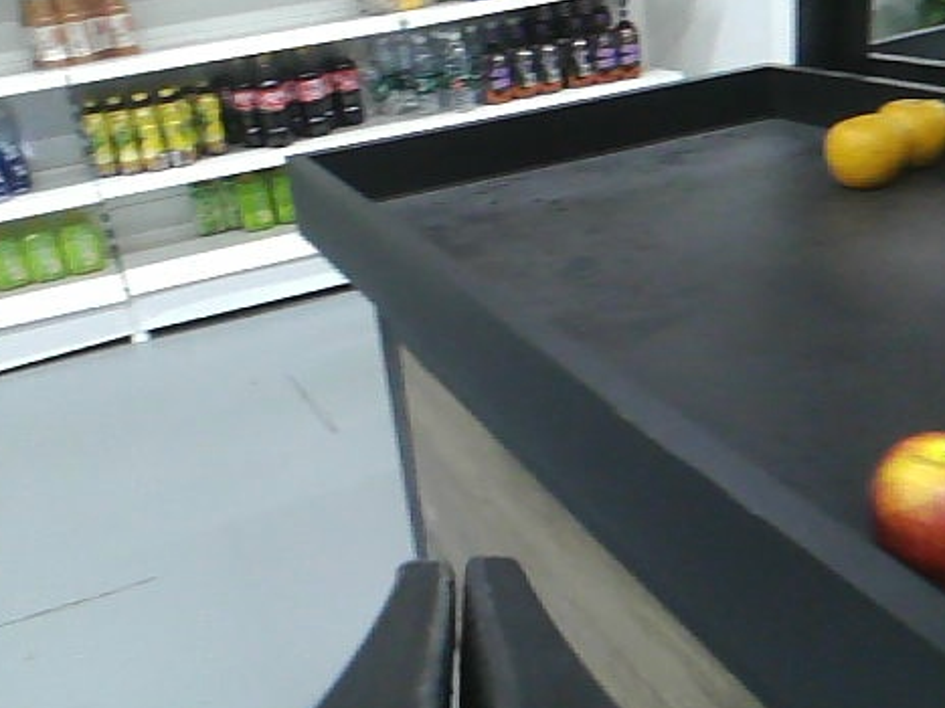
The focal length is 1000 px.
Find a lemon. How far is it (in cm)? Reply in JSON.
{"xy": [867, 150], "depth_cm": 109.1}
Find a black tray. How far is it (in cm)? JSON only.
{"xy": [695, 328], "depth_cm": 83.7}
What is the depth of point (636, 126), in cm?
140.0
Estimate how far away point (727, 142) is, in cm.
136.8
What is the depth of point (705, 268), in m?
0.957
